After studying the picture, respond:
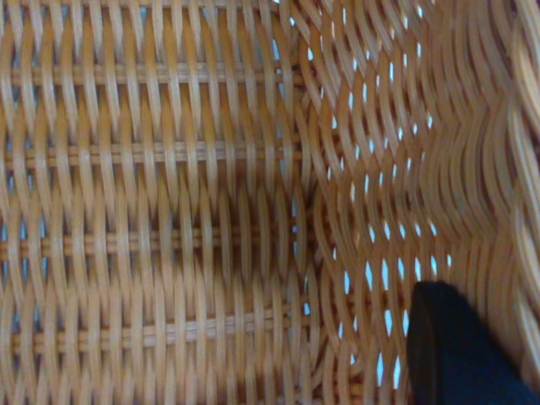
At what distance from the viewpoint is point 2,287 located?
0.533 feet
